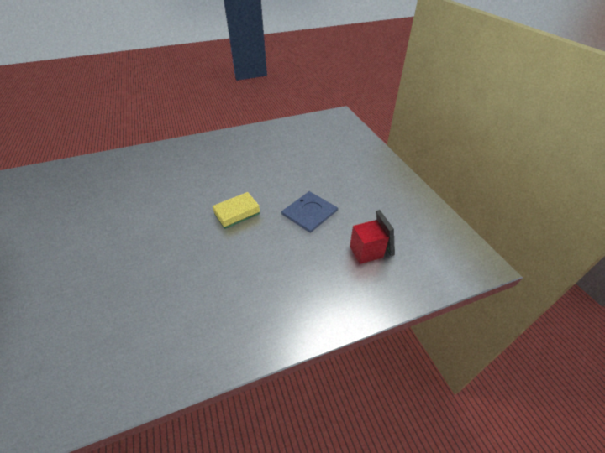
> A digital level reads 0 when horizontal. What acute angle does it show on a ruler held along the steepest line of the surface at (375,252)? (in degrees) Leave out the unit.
90
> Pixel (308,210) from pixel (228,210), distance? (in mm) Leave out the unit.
176
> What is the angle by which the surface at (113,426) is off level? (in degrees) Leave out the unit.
0
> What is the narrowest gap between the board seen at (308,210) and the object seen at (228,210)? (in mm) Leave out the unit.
47
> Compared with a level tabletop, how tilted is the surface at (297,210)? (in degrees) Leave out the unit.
0
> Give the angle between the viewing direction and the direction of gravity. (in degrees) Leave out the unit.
44
